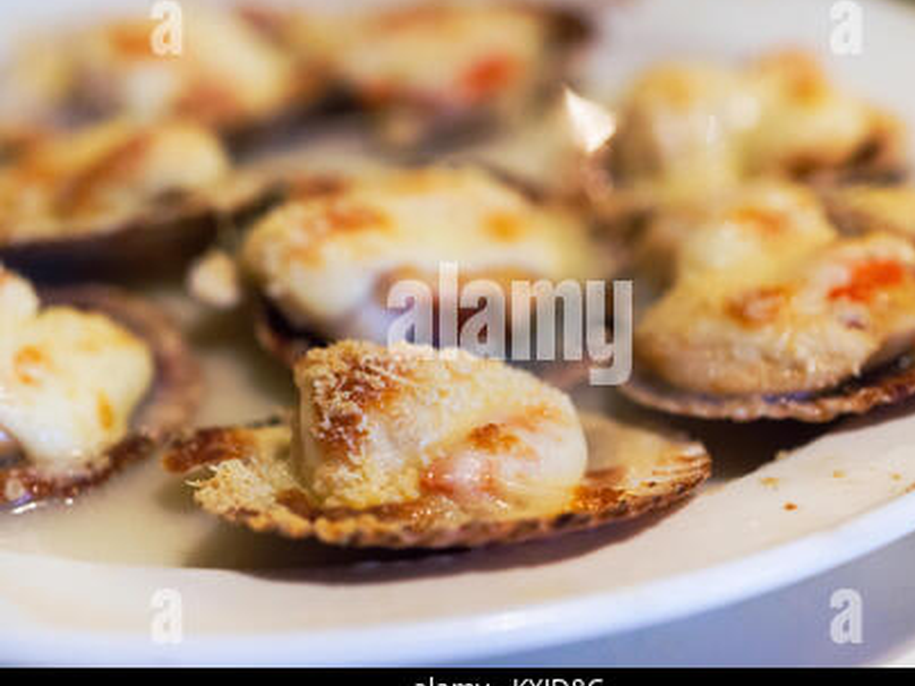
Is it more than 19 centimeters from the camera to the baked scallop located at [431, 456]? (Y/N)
Y.
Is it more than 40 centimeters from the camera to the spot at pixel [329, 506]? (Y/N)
N.
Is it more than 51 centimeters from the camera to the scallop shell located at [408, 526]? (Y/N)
N.
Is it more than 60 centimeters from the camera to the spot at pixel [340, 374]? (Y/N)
N.
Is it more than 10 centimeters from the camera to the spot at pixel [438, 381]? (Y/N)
Y.
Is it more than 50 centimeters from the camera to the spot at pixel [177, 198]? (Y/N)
N.
